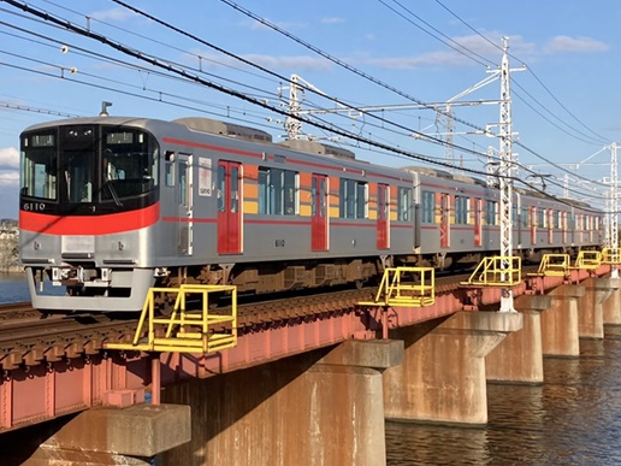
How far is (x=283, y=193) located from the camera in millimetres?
20324

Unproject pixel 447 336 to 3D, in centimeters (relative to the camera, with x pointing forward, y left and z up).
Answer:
(3265, -504, -382)

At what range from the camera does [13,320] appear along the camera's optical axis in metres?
15.3

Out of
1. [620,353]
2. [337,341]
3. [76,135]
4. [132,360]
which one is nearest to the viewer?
[132,360]

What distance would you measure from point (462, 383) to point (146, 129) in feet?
66.8

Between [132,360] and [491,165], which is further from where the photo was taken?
[491,165]

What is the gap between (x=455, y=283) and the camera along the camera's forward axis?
29450 mm

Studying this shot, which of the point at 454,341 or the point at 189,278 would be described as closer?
the point at 189,278

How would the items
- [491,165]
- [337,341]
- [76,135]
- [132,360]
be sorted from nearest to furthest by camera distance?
1. [132,360]
2. [76,135]
3. [337,341]
4. [491,165]

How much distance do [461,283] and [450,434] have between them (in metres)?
5.96

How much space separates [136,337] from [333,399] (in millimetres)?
10696

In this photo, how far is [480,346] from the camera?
105ft

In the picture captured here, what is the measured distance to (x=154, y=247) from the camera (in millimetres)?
15021

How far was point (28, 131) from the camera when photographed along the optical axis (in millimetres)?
16206

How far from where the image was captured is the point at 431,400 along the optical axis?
108 feet

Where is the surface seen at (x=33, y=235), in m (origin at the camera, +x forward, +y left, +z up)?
(15.70, 4.92, -0.04)

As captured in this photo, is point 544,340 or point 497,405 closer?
point 497,405

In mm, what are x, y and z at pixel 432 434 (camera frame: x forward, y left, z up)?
(31624, -4361, -7175)

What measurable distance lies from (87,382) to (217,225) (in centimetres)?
568

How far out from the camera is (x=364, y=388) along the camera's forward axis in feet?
71.9

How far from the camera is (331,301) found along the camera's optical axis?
66.6ft

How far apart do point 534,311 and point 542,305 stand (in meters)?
1.56

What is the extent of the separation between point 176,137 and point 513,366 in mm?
29932
